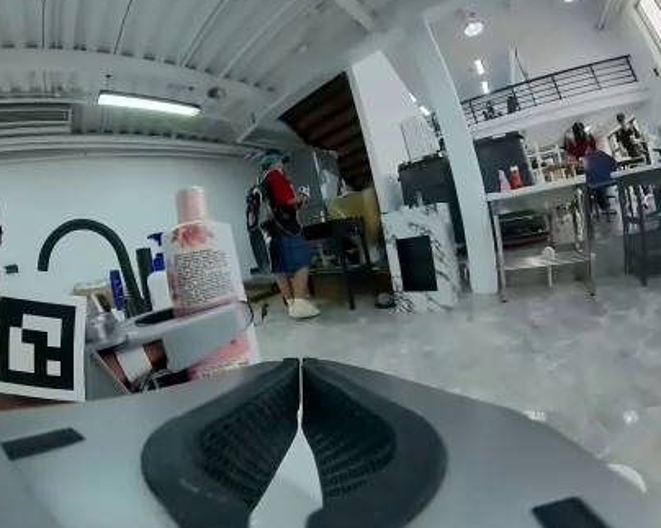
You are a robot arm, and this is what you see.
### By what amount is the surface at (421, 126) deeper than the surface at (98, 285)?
3.5ft, approximately.

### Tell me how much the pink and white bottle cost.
I can't tell the bottle's price from the photo.

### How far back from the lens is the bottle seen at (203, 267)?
0.6ft.

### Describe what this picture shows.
A gripper's closed fingers are in the foreground of a large white room with a pink and white bottle, a black faucet and a printed square marker on the left, while a person in a red top and blue shorts stands near a dark table and other people are by tables on the right.

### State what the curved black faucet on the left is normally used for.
Dispensing water

